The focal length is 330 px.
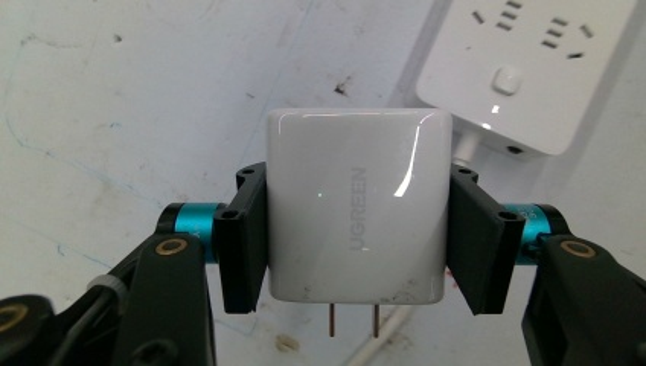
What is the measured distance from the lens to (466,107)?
0.17 meters

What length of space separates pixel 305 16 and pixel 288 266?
17.5cm

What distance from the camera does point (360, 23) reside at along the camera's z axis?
209 millimetres

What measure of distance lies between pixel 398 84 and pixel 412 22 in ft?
0.13

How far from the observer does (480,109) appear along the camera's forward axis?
6.86 inches

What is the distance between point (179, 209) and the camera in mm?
87

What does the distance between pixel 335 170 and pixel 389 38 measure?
0.15 m

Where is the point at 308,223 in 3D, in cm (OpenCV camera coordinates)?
(-0.4, 1.1, 9.4)

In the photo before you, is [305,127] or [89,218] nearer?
[305,127]

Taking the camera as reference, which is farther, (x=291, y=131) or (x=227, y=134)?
(x=227, y=134)

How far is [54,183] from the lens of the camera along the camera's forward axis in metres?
0.22

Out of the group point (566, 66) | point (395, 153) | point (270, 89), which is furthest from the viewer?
point (270, 89)

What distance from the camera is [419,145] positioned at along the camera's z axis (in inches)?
3.57

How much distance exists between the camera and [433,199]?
0.09 metres

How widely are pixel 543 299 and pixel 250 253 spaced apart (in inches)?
2.62

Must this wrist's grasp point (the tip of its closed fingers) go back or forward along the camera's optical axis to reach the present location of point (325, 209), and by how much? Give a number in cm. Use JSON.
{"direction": "back", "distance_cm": 2.0}

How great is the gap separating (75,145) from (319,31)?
18.0 centimetres

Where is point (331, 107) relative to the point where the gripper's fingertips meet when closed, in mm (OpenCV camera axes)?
(-4, -55, 96)

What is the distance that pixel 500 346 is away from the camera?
0.20 m

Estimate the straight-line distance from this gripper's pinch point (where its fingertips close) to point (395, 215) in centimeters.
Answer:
2.3

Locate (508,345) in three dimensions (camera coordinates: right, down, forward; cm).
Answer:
(11.2, 9.8, 19.9)

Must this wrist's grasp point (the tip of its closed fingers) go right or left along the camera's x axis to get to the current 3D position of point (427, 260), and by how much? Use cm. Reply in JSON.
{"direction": "right", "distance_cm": 2.0}

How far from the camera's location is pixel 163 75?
0.22 meters

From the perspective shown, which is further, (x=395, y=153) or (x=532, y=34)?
(x=532, y=34)

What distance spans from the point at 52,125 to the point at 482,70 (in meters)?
0.27

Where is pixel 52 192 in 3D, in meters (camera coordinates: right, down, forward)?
(-0.184, 0.007, 0.222)

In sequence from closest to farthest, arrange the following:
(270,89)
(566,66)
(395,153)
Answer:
(395,153)
(566,66)
(270,89)
